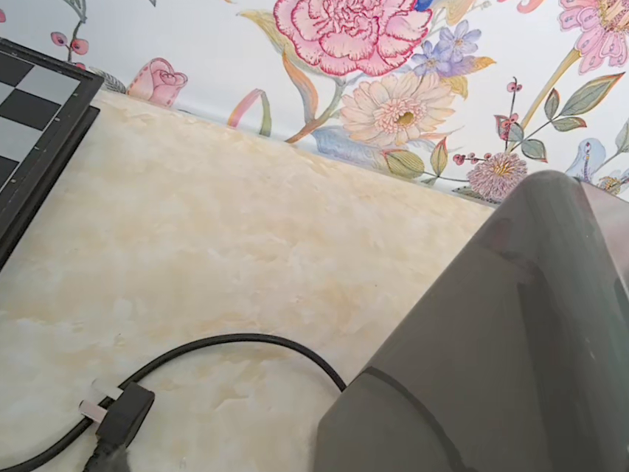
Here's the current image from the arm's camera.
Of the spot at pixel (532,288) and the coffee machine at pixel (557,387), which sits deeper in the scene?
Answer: spot at pixel (532,288)
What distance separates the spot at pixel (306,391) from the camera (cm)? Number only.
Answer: 40.3
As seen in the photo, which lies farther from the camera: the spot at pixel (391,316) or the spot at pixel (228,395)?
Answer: spot at pixel (391,316)
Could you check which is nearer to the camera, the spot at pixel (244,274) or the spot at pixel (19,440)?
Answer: spot at pixel (19,440)
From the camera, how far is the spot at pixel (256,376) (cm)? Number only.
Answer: 39.4
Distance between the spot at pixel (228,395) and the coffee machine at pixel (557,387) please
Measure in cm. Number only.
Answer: 28.0
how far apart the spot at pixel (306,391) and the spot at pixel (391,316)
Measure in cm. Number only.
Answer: 12.1
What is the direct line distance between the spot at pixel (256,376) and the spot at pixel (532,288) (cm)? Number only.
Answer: 27.0
